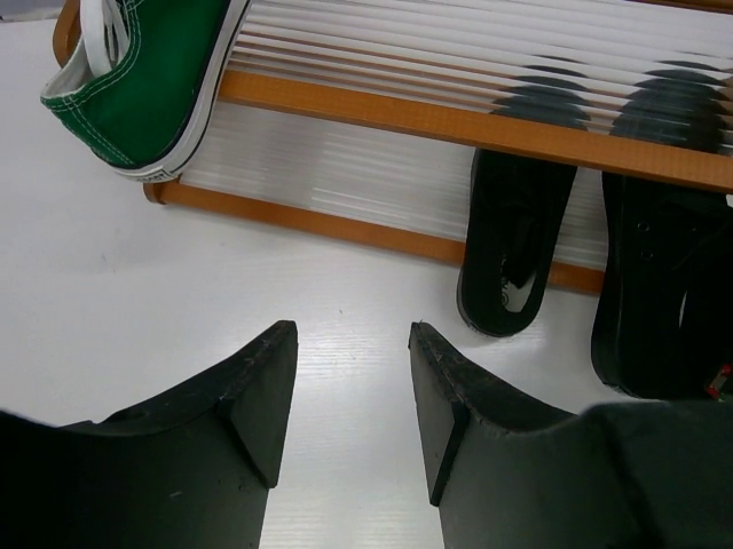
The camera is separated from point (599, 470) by 3.6 centimetres.
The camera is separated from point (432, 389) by 10.4 centimetres.
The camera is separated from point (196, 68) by 26.4 centimetres.
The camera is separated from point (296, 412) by 40.1 centimetres.
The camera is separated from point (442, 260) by 40.9 centimetres.
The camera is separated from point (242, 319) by 42.2 centimetres.
